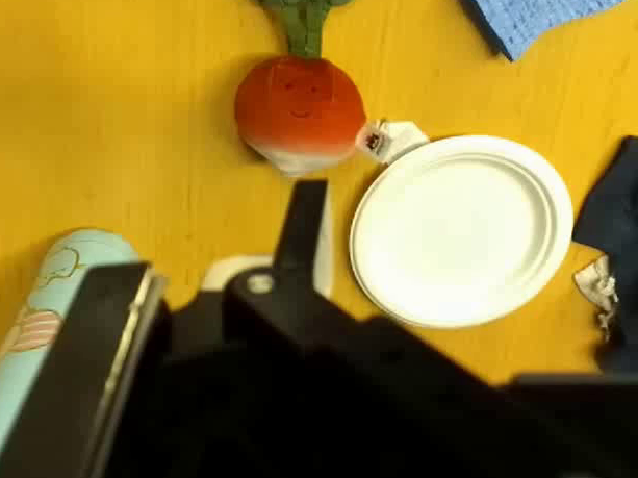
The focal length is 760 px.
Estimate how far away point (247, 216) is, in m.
0.57
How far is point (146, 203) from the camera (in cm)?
55.4
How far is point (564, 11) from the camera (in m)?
0.52
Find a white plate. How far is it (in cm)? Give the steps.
Location: (462, 232)
Endpoints: (351, 217), (569, 243)
Apparent size = √((569 - 351)² + (243 - 217)²) = 220 px
Actual size ≈ 17.7 cm
Depth = focal length × actual size / apparent size = 760 × 17.7 / 220 = 61.1 cm
